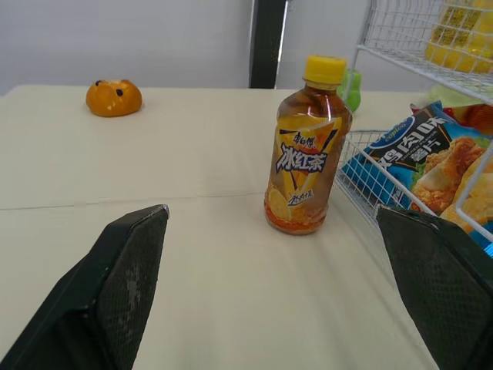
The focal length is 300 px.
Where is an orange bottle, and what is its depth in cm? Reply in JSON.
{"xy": [313, 117], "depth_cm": 22.9}
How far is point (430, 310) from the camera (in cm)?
7.4
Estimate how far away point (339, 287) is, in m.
0.24
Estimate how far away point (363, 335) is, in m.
0.21
